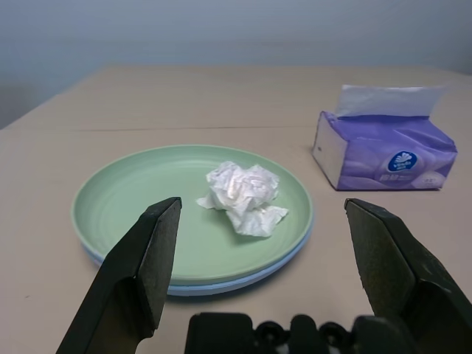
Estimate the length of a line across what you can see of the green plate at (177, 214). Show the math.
Actual span ≈ 17.7 cm
Edges: (71, 214), (312, 214)
Span in the image = 312 - 71 = 241 px
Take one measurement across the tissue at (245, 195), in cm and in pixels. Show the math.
Actual span ≈ 6.7 cm
Edges: (212, 171), (279, 220)
Span in the image = √((279 - 212)² + (220 - 171)²) = 83 px
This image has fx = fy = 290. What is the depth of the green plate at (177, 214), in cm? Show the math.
Distance = focal length × actual span / span in the image = 290 × 17.7 / 241 = 21.3 cm
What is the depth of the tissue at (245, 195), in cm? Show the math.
Distance = focal length × actual span / span in the image = 290 × 6.7 / 83 = 23.4 cm
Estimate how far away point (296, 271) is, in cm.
20.9
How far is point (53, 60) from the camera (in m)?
1.217
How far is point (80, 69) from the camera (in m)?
1.248
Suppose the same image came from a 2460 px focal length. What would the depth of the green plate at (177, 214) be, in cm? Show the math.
Distance = focal length × actual span / span in the image = 2460 × 17.7 / 241 = 180.7 cm
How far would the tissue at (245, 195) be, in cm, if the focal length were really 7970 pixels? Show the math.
Distance = focal length × actual span / span in the image = 7970 × 6.7 / 83 = 643.4 cm
